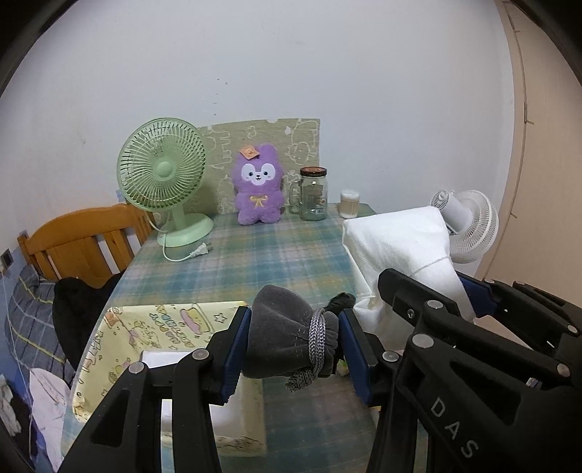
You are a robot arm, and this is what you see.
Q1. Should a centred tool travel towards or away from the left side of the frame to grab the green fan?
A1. Towards.

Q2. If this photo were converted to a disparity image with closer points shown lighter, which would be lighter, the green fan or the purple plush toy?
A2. The green fan.

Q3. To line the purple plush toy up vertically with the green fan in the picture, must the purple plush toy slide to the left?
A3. Yes.

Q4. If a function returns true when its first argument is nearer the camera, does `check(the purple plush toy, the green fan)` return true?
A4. No.

